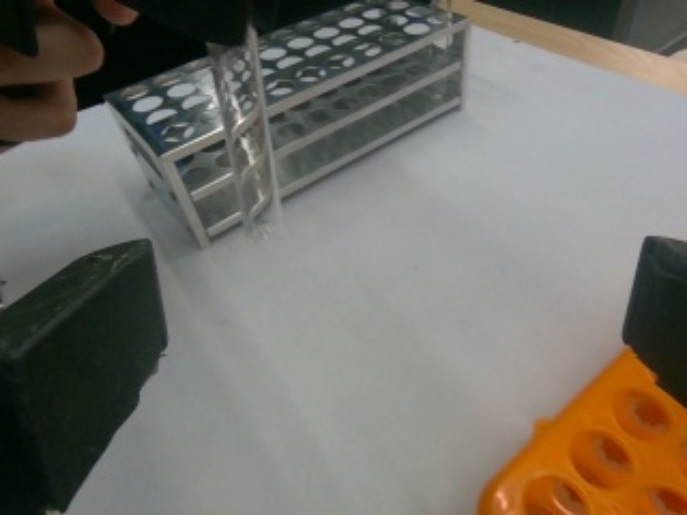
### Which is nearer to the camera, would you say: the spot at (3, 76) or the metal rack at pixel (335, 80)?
The spot at (3, 76)

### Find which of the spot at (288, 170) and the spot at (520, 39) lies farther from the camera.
The spot at (520, 39)

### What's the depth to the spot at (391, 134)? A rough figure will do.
14 inches

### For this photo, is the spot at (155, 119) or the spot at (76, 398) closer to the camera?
The spot at (76, 398)

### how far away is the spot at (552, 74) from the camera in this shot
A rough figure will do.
16 inches

